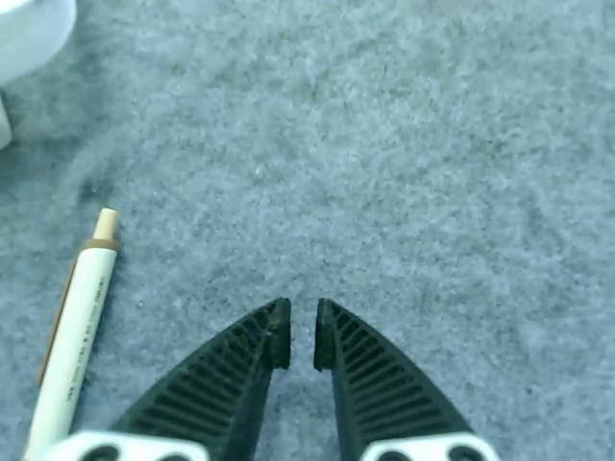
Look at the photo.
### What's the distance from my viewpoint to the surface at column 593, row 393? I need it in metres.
0.135 m

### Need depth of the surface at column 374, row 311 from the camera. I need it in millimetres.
142 mm

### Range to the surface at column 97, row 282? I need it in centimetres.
13.8 cm

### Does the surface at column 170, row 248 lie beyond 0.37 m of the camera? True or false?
False

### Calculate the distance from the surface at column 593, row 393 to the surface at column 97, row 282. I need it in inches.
6.3 in

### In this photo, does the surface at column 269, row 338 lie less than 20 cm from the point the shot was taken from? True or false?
True

